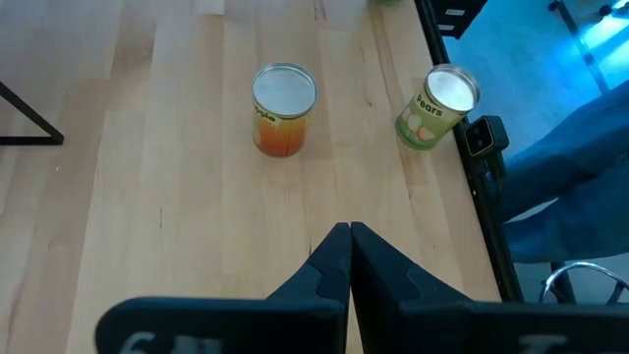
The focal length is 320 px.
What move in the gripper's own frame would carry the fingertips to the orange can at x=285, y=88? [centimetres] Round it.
In the end effector's frame, the offset from the fingertips to the orange can at x=285, y=88 is 4 cm to the left, 3 cm up and 25 cm forward.
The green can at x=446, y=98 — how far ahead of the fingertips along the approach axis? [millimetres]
Projected onto the approach axis, the distance from the fingertips to the green can at x=446, y=98 comes to 277 mm.
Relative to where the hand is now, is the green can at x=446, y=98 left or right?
Aligning the TCP with the green can at x=446, y=98 requires a shift to the right.
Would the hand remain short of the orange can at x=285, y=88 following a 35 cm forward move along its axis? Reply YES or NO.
NO
